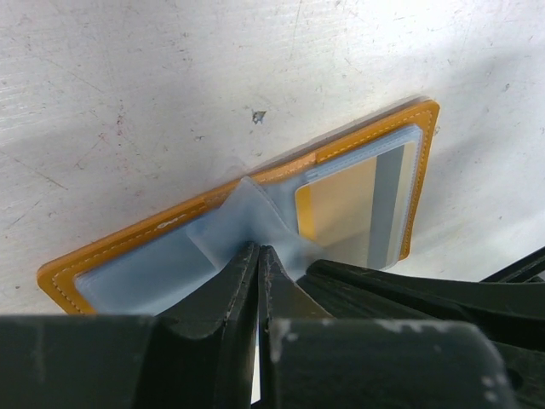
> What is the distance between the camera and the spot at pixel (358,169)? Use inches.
5.9
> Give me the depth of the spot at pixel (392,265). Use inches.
8.5
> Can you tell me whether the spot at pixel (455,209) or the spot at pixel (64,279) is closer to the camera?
spot at pixel (64,279)
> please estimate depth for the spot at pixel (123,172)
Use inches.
4.3
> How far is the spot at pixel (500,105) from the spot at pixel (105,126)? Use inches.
7.1
